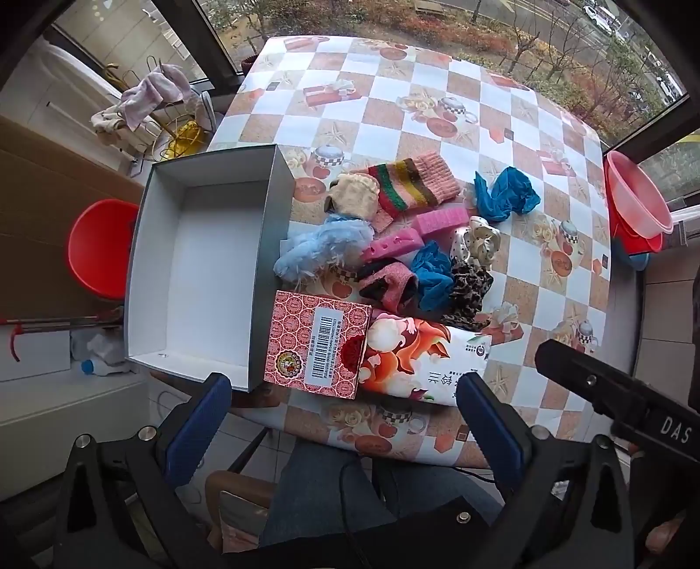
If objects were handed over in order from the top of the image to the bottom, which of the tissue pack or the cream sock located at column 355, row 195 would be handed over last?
the tissue pack
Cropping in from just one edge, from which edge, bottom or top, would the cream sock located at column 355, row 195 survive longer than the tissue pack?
bottom
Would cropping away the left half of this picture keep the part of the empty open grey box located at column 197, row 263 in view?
no
